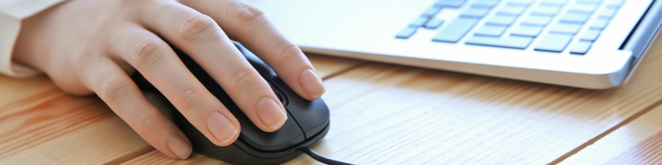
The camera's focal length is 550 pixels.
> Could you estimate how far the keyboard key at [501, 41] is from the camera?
26.2 centimeters
